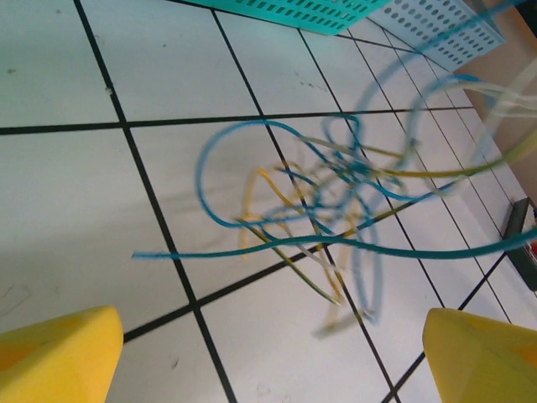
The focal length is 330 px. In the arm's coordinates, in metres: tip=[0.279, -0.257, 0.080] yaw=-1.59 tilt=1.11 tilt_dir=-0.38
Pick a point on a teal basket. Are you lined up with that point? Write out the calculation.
Teal basket: pixel (327, 17)
Where the gripper would land if lowered vertically: (177, 349)
Offset right in the image ≈ 0.090 m
Offset up in the image ≈ 0.287 m
Image right, in the arm's axes = (cos(yaw), sin(yaw)) = (cos(-1.59), sin(-1.59)) = (-0.019, -1.000)
Image up, in the arm's axes = (-sin(yaw), cos(yaw)) = (1.000, -0.019)
Move = offset right * image right + offset up * image up = 0.090 * (-0.019, -1.000) + 0.287 * (1.000, -0.019) = (0.285, -0.095) m
New position = tip + move = (0.279, -0.257) + (0.285, -0.095) = (0.564, -0.352) m
Length of the move = sqrt(0.285^2 + (-0.095)^2) = 0.300 m
Lined up (within 0.02 m)? 0.300 >= 0.02, so no
